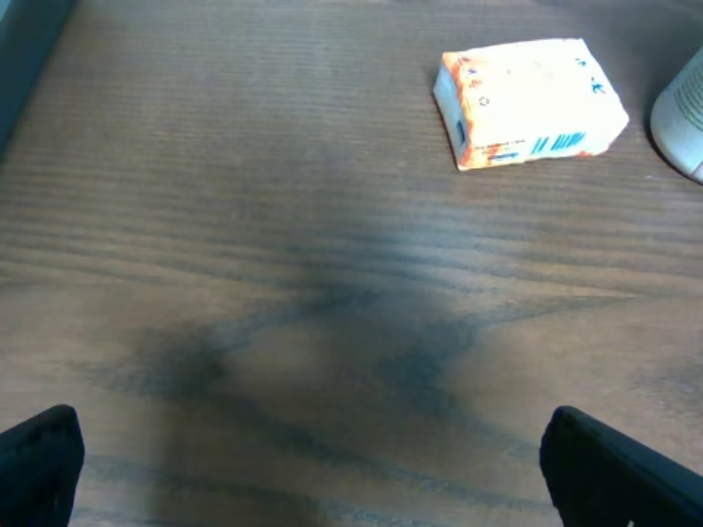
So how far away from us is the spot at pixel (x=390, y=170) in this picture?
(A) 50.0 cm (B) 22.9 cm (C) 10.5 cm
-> B
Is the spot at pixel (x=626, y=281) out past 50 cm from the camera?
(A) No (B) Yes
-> A
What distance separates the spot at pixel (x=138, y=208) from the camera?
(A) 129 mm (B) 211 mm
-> B
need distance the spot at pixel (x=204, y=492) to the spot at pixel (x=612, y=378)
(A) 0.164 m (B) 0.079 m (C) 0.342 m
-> A
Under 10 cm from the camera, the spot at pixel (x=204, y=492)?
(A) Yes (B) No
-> B
